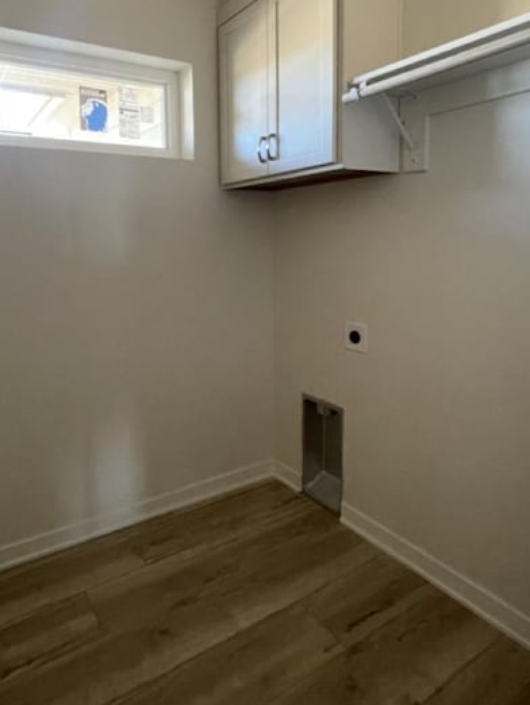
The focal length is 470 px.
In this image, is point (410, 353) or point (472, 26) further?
point (410, 353)

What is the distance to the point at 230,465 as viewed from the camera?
2655 millimetres

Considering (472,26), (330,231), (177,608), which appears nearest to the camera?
(472,26)

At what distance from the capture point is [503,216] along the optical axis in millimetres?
1637

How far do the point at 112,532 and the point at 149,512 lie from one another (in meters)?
0.20

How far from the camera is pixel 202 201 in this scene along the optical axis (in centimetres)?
221

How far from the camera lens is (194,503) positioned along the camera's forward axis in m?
2.52

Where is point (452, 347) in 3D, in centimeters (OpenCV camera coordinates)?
(68, -4, 187)

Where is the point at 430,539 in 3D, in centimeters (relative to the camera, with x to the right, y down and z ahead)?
(64, 72, 211)

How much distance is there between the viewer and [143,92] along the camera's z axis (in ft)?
6.77

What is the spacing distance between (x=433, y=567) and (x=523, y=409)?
78 centimetres

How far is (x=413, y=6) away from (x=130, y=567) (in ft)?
8.33

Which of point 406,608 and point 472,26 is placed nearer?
point 472,26

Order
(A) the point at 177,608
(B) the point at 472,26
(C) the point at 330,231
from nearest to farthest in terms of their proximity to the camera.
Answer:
(B) the point at 472,26 < (A) the point at 177,608 < (C) the point at 330,231

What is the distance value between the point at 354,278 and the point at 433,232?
0.42m

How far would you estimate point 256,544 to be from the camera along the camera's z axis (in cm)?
225

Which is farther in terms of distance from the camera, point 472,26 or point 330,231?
point 330,231

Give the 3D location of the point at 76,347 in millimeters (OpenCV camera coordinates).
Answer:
(-852, -32, 1997)

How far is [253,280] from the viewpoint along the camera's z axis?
8.19ft

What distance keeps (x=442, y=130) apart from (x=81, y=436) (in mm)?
1953

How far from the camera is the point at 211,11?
6.65ft

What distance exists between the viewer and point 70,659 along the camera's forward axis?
1.63 metres

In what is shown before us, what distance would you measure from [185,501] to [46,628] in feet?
2.87
